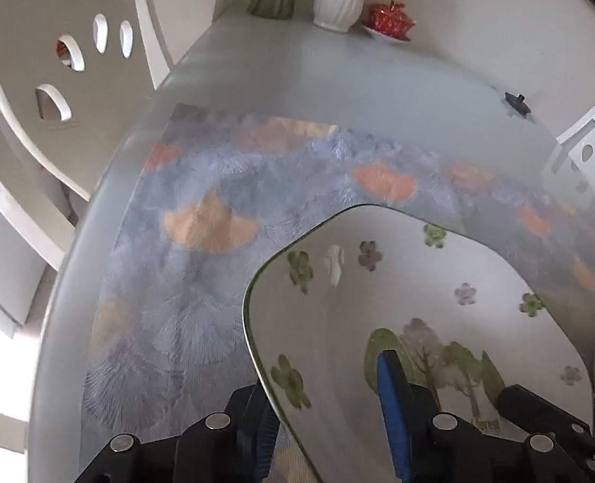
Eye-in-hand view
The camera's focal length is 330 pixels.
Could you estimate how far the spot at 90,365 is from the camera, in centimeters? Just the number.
12.3
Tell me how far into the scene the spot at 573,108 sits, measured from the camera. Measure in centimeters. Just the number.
69.3
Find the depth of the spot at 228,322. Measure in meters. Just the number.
0.153
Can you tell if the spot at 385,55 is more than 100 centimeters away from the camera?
No
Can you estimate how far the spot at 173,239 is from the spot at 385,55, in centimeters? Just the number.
52.4
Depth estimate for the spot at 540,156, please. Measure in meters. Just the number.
0.437
